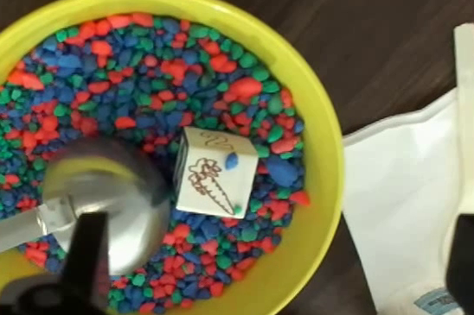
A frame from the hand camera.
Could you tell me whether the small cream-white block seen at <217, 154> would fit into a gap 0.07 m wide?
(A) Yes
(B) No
A
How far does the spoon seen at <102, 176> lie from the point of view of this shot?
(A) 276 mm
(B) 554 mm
A
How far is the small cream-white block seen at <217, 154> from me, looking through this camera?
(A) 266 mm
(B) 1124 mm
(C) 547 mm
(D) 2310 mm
A
